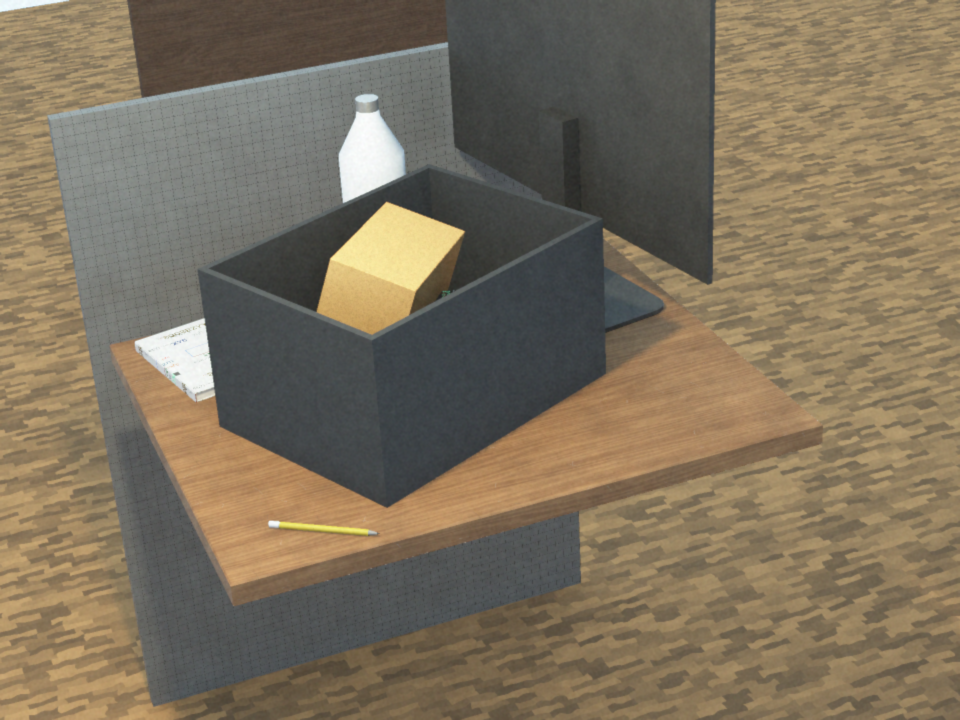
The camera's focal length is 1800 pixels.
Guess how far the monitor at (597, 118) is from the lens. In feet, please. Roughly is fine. approximately 8 ft
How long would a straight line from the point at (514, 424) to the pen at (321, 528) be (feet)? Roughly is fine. approximately 1 ft
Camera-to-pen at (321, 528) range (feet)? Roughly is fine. approximately 7 ft
